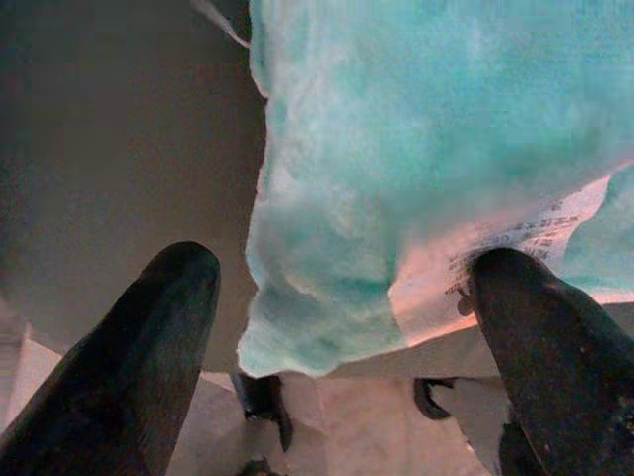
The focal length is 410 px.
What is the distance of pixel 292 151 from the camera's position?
0.09 metres

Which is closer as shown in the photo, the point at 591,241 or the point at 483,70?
the point at 483,70

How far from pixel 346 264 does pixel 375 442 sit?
2.223 ft

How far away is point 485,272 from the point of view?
92 mm

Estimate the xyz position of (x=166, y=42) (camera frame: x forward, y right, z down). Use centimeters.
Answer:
(13.0, -5.0, -6.4)

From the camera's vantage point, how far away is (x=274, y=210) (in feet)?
0.33

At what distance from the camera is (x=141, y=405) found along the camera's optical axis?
6.1cm

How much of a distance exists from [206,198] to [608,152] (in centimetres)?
12.0

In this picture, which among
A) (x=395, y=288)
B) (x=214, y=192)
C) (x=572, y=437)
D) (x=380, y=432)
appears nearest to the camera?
(x=572, y=437)

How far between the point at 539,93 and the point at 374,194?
0.04m

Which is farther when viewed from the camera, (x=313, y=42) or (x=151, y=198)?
(x=151, y=198)

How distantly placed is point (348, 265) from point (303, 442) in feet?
2.18

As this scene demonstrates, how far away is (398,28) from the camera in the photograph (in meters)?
0.07

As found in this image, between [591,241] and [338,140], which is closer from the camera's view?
[338,140]

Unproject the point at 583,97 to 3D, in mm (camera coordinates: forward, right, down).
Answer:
(72, 48, -25)

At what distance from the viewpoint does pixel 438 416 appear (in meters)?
0.65

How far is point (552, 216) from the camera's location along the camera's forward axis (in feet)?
0.31

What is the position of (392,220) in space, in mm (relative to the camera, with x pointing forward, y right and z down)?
(88, 16, -4)

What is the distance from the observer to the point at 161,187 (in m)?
0.14

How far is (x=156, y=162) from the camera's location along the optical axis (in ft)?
0.47

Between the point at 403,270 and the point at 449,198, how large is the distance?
0.069 ft

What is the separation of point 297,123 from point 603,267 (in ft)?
0.29

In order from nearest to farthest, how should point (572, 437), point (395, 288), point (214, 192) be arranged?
point (572, 437) → point (395, 288) → point (214, 192)
